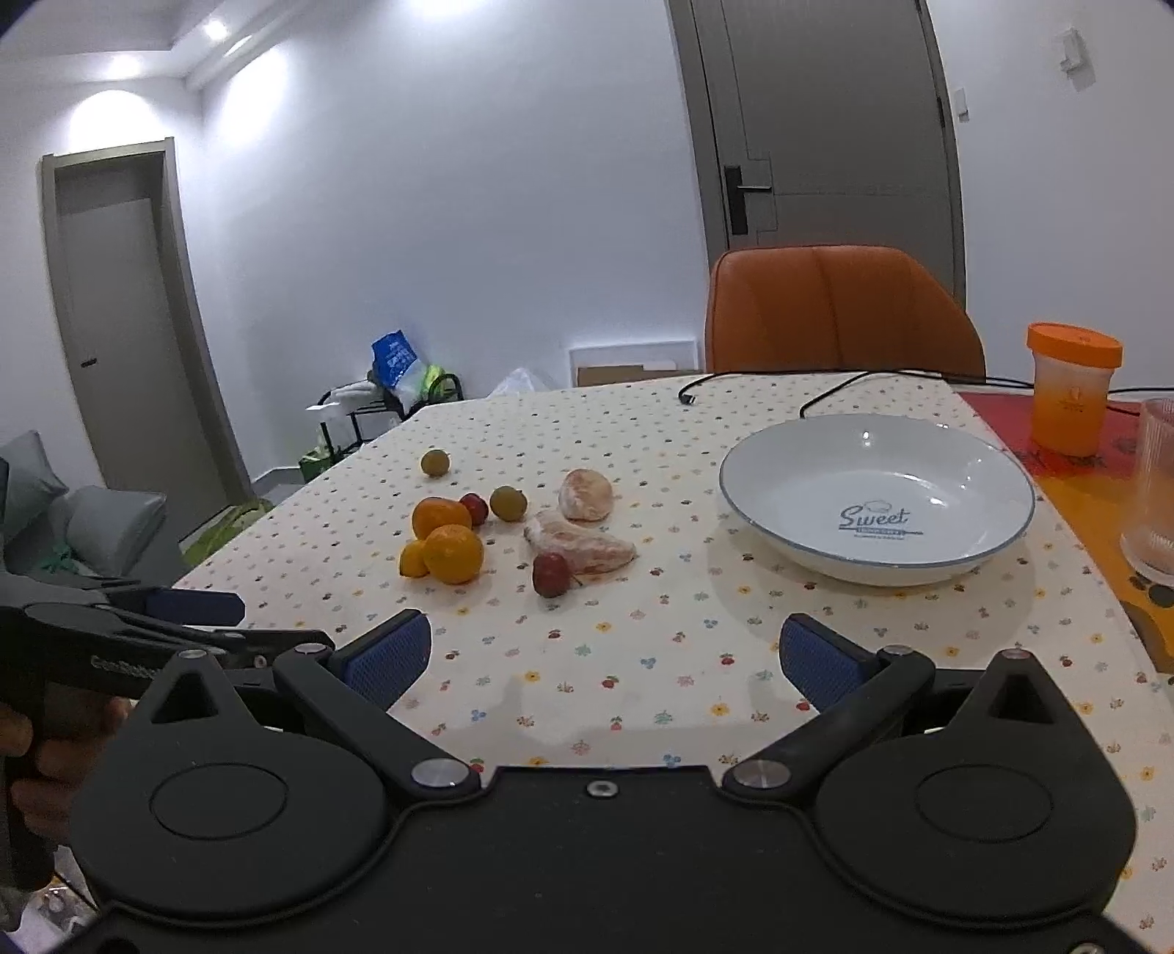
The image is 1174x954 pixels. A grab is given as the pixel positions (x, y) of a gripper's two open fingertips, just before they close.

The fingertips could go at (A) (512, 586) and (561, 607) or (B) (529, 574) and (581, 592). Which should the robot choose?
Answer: B

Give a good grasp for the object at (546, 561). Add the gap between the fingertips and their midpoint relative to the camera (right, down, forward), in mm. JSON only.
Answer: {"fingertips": [[508, 586], [605, 576]], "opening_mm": 59, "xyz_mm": [-28, 56, 321]}

